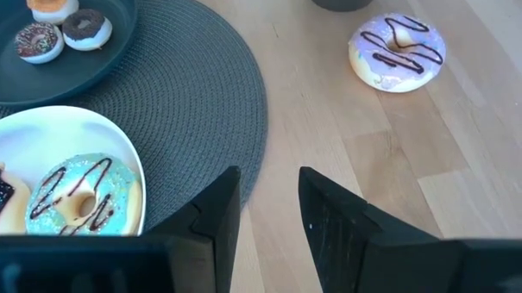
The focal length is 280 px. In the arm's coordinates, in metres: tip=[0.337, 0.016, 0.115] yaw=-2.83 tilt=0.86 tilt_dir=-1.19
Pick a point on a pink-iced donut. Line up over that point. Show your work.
Pink-iced donut: at (397, 52)
Going straight down, the gripper lands at: (272, 238)
Error right in the image ≈ 0.121 m
Error up in the image ≈ 0.157 m
Image right, in the arm's axes = (cos(yaw), sin(yaw)) = (cos(-2.83), sin(-2.83)) = (-0.952, -0.307)
Image up, in the arm's axes = (-sin(yaw), cos(yaw)) = (0.307, -0.952)
Move = error right × image right + error up × image up = 0.121 × (-0.952, -0.307) + 0.157 × (0.307, -0.952) = (-0.067, -0.187) m
New position = tip + move = (0.337, 0.016) + (-0.067, -0.187) = (0.270, -0.171) m
Length of the move = √((-0.067)² + (-0.187)²) = 0.199 m
Lined up already (within 0.02 m)? 0.199 ≥ 0.02, so no
